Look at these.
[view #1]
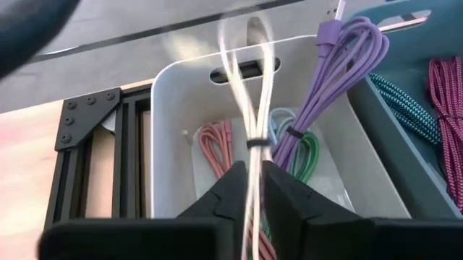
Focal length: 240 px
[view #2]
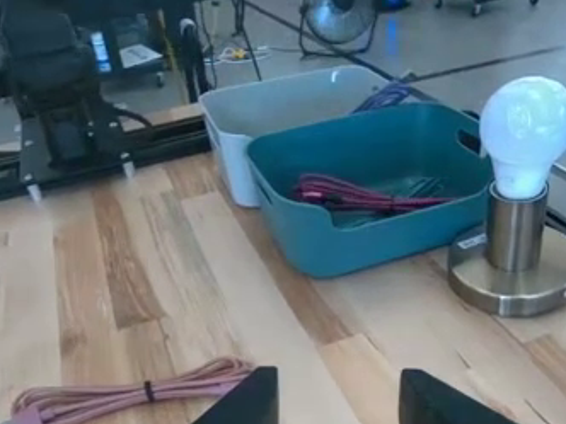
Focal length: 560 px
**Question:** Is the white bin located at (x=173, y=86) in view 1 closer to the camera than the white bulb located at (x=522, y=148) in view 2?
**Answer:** Yes.

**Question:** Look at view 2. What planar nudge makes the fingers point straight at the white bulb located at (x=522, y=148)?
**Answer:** 135 millimetres right and 20 millimetres up.

